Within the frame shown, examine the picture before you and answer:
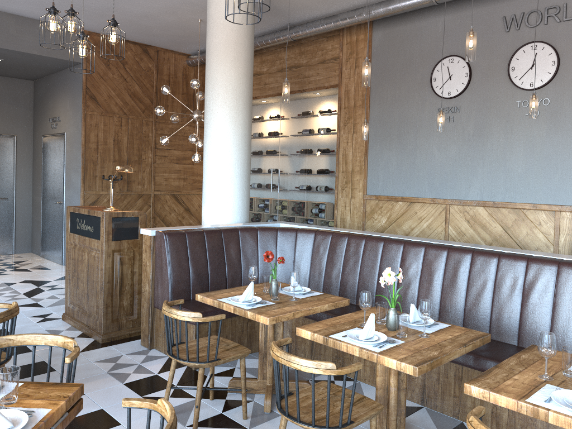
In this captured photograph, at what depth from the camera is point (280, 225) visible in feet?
19.3

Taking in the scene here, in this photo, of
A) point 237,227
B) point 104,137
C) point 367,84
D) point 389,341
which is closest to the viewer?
point 389,341

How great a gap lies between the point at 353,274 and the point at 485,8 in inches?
151

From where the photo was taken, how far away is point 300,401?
2681 mm

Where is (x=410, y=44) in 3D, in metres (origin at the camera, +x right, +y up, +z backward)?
(1.74, 2.08, -6.90)

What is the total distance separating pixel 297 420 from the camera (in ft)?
8.00

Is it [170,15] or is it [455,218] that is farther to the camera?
[170,15]

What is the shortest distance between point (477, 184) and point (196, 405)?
451 centimetres

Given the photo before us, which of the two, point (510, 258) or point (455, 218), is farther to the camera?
point (455, 218)

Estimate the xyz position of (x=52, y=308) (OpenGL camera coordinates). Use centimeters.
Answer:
(-288, -142, -609)

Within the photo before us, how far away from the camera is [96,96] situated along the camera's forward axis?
8508 mm

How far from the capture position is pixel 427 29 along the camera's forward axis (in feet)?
22.0

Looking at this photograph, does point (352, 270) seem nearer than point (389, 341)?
No

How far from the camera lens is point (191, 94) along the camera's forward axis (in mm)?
9826

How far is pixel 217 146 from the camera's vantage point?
594cm

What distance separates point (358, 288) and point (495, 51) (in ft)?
11.5

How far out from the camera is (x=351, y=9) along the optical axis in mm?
6935

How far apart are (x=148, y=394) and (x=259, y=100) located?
639 centimetres

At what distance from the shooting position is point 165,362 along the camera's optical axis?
445 centimetres

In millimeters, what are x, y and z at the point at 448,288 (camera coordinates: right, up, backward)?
(1337, -781, -4063)

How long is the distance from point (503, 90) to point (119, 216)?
4660 mm

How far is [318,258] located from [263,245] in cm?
61

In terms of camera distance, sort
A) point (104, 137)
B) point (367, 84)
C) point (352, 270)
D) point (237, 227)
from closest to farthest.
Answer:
point (367, 84) → point (352, 270) → point (237, 227) → point (104, 137)
